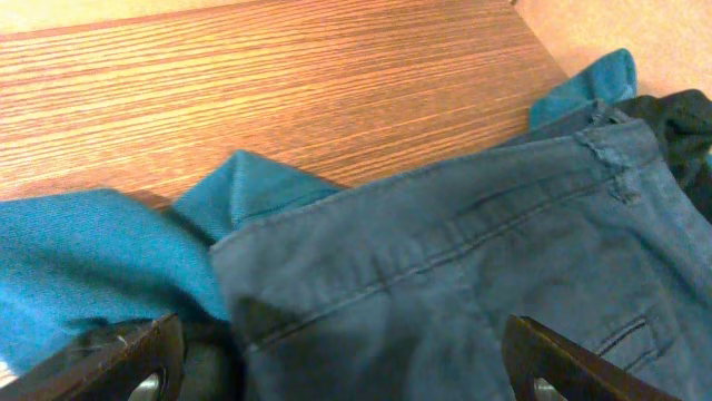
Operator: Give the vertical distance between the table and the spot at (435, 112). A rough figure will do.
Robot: 0 cm
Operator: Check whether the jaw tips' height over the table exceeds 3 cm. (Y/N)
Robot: Y
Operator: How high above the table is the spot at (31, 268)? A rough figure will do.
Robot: 2 cm
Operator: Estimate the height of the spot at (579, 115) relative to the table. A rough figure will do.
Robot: 4 cm
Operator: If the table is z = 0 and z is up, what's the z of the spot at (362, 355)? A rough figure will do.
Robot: 4 cm
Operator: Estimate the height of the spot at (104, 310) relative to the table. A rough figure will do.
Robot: 2 cm
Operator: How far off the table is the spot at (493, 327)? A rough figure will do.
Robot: 4 cm
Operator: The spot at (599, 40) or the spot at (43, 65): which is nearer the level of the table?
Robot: The spot at (43, 65)
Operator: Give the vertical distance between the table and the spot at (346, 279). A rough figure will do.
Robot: 4 cm
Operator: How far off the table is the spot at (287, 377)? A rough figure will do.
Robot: 3 cm
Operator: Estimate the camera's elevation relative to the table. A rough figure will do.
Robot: 16 cm
